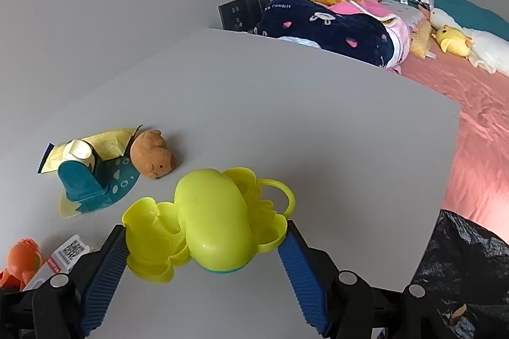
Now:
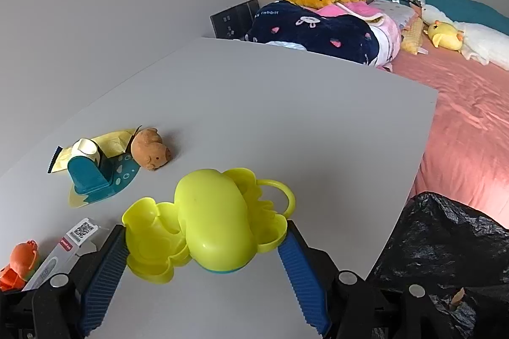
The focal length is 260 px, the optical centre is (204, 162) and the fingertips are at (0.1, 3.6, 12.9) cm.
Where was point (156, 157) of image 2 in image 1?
[160, 165]
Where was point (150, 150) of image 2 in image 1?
[153, 157]
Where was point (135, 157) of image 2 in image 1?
[134, 162]
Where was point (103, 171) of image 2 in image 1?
[98, 177]
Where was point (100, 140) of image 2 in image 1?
[95, 140]
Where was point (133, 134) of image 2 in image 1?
[133, 135]
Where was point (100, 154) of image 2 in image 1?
[95, 158]
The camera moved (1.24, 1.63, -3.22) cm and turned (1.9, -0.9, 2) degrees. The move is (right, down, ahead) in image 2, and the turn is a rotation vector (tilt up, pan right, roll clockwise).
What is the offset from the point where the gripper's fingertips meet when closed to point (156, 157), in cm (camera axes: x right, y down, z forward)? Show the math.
Same point in image 1: (160, 165)
Lens distortion: small
With the camera's turn undone = (160, 165) rotated by (-1.9, 0.9, -2) degrees = (164, 175)
Parallax in y = 175 - 157 = 18 px
Pixels from centre = 175 - 162 = 13 px
Depth = (focal length * move down - pixels from centre * move ahead) / parallax = (260 * 1.63 - 13 * (-3.22)) / 18 = (423.8 - (-41.86)) / 18 = 465.66 / 18 = 25.9 cm
Right of the camera = (x - centre x) * depth / focal length = (156 - 204) * 25.9 / 260 = -4.8 cm
Down from the camera = (y - centre y) * depth / focal length = (157 - 162) * 25.9 / 260 = -0.5 cm
Offset = (right, down, depth) - fingertips = (-4.8, -0.5, 25.9) - (0.1, 3.6, 12.9) = (-4.9, -4.1, 13.0) cm
Would closing now pinch that exact spot? no
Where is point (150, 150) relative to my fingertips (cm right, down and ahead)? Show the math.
Same point in image 1: (153, 157)
Lens distortion: small
With the camera's turn undone = (153, 157) rotated by (-1.9, 0.9, -2) degrees = (157, 167)
Parallax in y = 167 - 150 = 17 px
Pixels from centre = 167 - 162 = 5 px
Depth = (focal length * move down - pixels from centre * move ahead) / parallax = (260 * 1.63 - 5 * (-3.22)) / 17 = (423.8 - (-16.1)) / 17 = 439.9 / 17 = 25.9 cm
Right of the camera = (x - centre x) * depth / focal length = (150 - 204) * 25.9 / 260 = -5.4 cm
Down from the camera = (y - centre y) * depth / focal length = (150 - 162) * 25.9 / 260 = -1.2 cm
Offset = (right, down, depth) - fingertips = (-5.4, -1.2, 25.9) - (0.1, 3.6, 12.9) = (-5.5, -4.8, 13.0) cm
Would closing now pinch that exact spot? no
